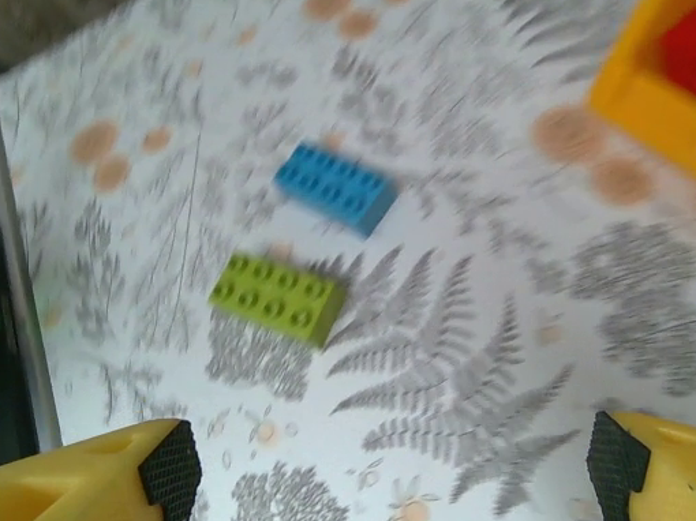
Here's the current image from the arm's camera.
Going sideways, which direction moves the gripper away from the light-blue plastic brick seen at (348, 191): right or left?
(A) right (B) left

A

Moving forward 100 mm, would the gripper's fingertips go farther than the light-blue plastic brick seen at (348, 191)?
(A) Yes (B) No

B

